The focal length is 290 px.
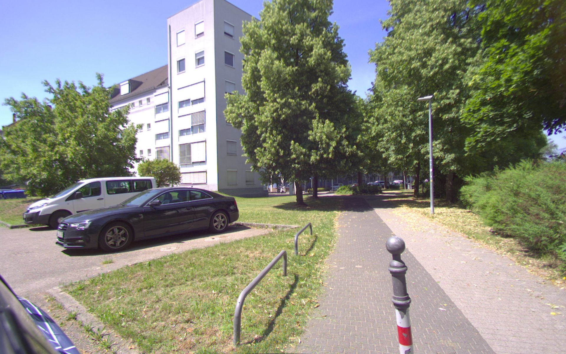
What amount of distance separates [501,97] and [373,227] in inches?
209

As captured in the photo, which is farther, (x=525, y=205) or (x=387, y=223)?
(x=387, y=223)

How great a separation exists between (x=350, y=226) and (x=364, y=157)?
6.67 metres

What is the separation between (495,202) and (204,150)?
1060 inches

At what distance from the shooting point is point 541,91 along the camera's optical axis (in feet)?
28.9

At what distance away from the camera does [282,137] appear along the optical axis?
47.4 ft

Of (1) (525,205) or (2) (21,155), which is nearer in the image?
(1) (525,205)

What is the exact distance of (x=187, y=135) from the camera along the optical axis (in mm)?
32557

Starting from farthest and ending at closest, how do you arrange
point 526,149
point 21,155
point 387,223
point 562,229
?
point 526,149, point 21,155, point 387,223, point 562,229

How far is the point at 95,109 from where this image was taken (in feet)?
62.8

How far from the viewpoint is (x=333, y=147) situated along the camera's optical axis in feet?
43.0

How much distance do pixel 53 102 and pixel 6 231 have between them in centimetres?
1120

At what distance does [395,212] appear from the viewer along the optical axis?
13029mm

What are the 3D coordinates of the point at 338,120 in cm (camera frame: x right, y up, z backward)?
(327, 295, -1604)

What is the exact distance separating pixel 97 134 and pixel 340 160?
15.3 metres

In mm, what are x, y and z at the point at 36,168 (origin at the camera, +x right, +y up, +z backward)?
(-14052, 434, -17100)

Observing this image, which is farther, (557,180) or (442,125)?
(442,125)

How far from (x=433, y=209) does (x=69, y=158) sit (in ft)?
65.3

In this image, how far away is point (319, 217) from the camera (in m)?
11.6

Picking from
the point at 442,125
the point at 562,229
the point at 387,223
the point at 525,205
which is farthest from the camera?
the point at 442,125

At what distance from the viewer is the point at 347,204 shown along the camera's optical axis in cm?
1848

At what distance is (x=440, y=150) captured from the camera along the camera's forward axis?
517 inches

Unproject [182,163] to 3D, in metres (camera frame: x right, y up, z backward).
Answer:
(-10.69, 1.30, -32.58)
